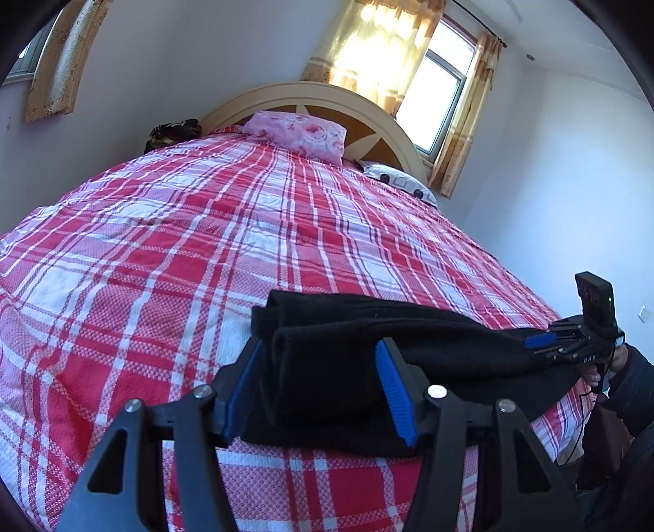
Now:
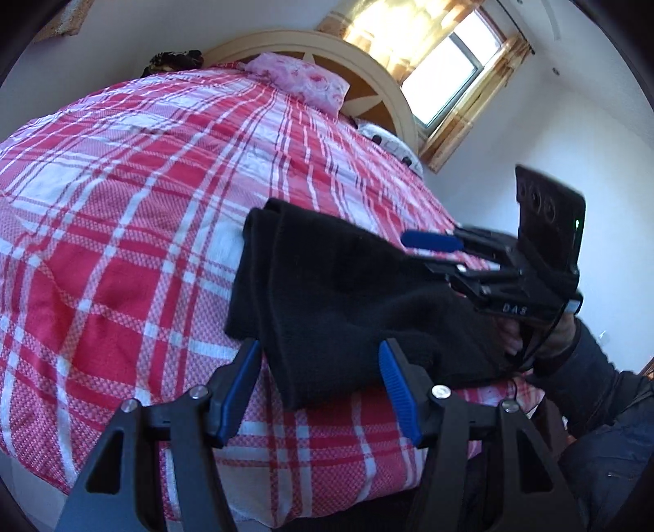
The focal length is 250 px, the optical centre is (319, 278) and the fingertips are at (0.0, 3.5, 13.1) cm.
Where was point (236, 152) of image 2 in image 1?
[238, 230]
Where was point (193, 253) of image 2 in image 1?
[201, 359]
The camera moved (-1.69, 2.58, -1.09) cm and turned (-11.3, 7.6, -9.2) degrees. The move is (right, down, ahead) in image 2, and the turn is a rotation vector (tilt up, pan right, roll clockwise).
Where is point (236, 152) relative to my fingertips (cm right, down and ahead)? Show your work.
Same point in image 1: (238, 230)
Lens distortion: too large to triangulate
Estimated depth ≈ 26.7 cm
Right of the camera ≈ -10.2 cm
Down from the camera ≈ -15.5 cm
Offset = (right, down, depth) − fingertips = (-10.2, -15.5, 26.7) − (0.0, 3.5, 13.1) = (-10.2, -19.0, 13.6) cm
Is that point where the fingertips would close? no
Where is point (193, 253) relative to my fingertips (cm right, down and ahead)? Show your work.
Same point in image 1: (201, 359)
Lens distortion: too large to triangulate
Estimated depth ≈ 14.3 cm
Right of the camera ≈ -7.9 cm
Down from the camera ≈ -1.6 cm
Offset = (right, down, depth) − fingertips = (-7.9, -1.6, 14.3) − (0.0, 3.5, 13.1) = (-7.9, -5.1, 1.2) cm
Is that point where the fingertips would close? no
